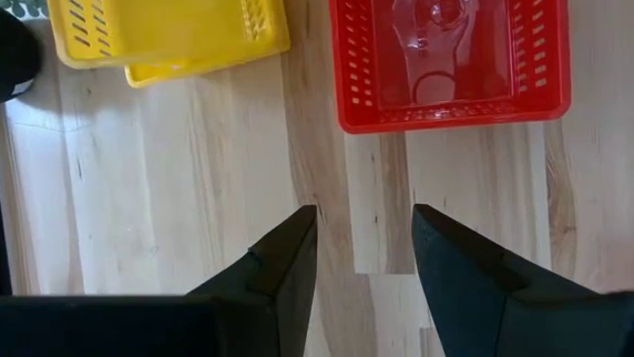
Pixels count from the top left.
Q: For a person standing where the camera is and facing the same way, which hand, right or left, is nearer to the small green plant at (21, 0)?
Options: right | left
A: left
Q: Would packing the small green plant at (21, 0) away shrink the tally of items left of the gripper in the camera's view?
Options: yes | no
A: yes
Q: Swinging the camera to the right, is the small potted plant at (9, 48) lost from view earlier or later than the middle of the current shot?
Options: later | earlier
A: earlier
